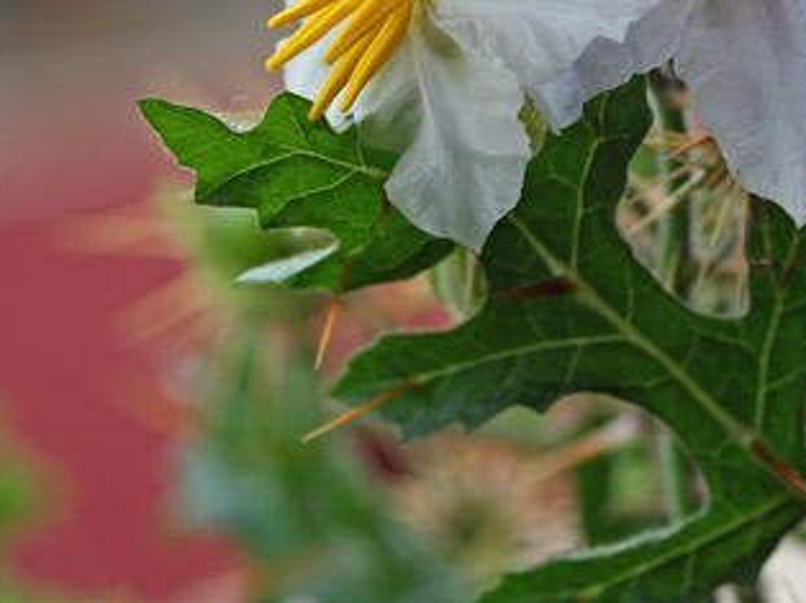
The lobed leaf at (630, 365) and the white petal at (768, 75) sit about 4cm from each other.
